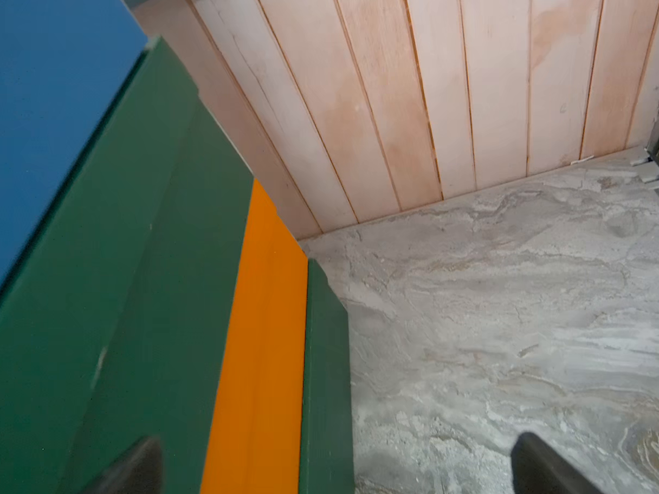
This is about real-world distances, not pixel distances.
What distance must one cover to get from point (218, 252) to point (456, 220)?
36.5cm

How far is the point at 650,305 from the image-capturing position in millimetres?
359

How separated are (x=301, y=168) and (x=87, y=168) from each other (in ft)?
1.250

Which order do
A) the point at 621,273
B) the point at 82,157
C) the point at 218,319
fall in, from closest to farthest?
the point at 82,157
the point at 218,319
the point at 621,273

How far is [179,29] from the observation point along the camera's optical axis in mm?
407

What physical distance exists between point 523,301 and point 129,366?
39.7cm

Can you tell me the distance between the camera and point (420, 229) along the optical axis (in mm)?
521

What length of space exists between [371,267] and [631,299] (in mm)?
297

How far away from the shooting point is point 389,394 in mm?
414

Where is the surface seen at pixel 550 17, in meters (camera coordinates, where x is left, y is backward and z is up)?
(-0.230, -0.372, 0.222)

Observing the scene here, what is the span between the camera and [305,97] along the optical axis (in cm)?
45.5

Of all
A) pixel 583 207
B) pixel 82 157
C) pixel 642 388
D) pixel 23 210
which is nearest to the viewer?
pixel 23 210

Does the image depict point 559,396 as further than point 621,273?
No

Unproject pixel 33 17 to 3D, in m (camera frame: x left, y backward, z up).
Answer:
(0.125, -0.158, 0.091)

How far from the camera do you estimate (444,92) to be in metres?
0.438

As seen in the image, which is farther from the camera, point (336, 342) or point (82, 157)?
point (336, 342)

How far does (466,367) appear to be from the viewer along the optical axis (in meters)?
0.397

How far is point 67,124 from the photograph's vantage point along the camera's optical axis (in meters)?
0.163

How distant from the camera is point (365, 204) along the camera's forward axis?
572 millimetres

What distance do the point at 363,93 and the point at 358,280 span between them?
0.759 feet

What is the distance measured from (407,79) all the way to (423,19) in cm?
6.2

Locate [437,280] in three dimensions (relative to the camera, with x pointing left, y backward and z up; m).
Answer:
(-0.140, -0.469, -0.041)

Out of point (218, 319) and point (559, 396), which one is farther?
point (559, 396)
